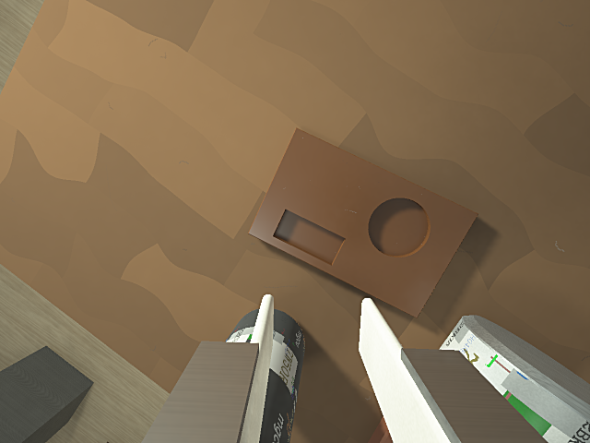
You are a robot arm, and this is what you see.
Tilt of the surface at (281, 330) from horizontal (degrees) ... 90
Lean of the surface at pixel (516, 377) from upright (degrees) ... 40
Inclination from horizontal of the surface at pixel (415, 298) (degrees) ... 0
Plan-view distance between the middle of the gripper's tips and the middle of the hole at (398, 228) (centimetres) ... 5
